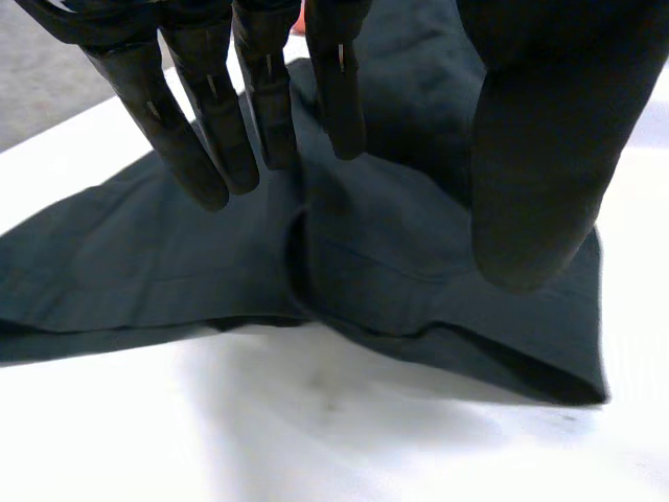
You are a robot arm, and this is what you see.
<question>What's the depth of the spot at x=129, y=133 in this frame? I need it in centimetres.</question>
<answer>60.0 centimetres</answer>
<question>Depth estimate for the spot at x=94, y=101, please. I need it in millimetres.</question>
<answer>679 millimetres</answer>
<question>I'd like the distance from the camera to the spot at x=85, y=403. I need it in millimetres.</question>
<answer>306 millimetres</answer>
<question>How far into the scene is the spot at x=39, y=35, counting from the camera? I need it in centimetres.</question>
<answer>60.1 centimetres</answer>
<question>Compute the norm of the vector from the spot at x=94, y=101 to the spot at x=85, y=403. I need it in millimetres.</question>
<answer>565 millimetres</answer>
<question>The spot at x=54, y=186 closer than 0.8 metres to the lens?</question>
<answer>yes</answer>
